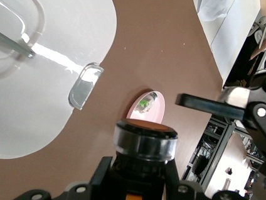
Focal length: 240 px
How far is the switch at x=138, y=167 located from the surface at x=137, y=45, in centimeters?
It comes to 51.7 centimeters.

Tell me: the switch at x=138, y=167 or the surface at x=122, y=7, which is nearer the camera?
The switch at x=138, y=167 is closer to the camera.

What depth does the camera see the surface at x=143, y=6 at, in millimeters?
Depth: 580 millimeters.

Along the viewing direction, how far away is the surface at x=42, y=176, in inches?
About 21.1 inches.

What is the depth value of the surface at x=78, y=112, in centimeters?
Looks like 54.9 centimeters.

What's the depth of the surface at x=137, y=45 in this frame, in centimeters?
Somewhere near 61.4 centimeters.

